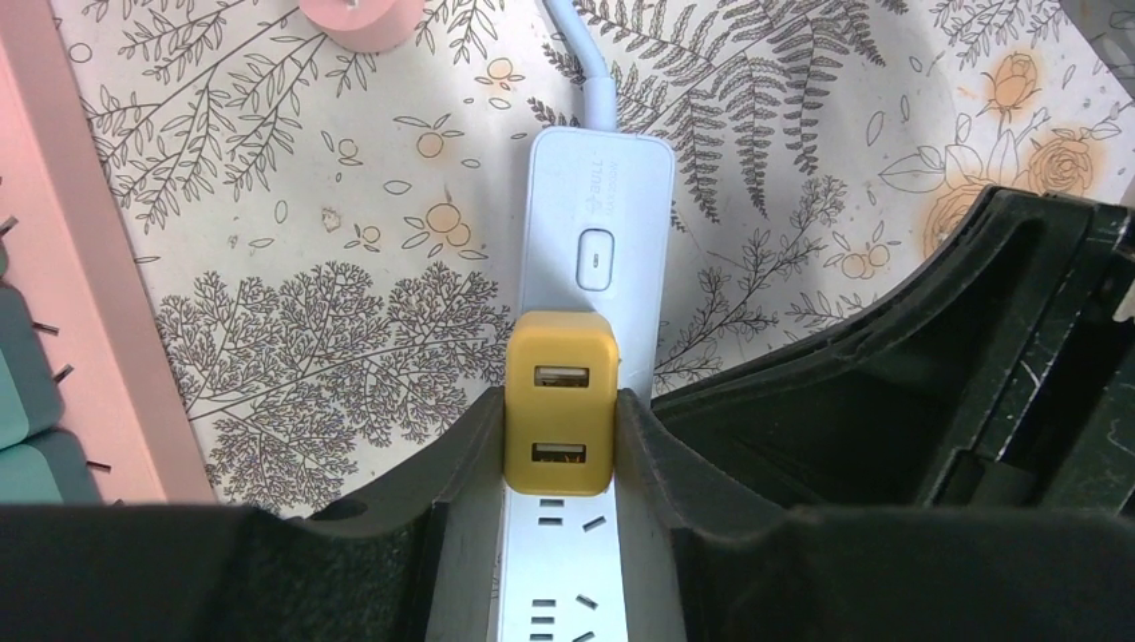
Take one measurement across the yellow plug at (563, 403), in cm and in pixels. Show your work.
Real span ≈ 2.5 cm
Endpoints: (505, 403), (615, 403)
Apparent span = 615 - 505 = 110 px
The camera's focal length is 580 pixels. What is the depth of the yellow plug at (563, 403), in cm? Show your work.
Distance = focal length × real span / apparent span = 580 × 2.5 / 110 = 13.2 cm
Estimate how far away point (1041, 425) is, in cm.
10.6
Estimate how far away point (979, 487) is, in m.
0.114
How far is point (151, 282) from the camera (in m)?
0.186
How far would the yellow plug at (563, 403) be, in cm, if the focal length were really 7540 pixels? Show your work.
Distance = focal length × real span / apparent span = 7540 × 2.5 / 110 = 171.4 cm
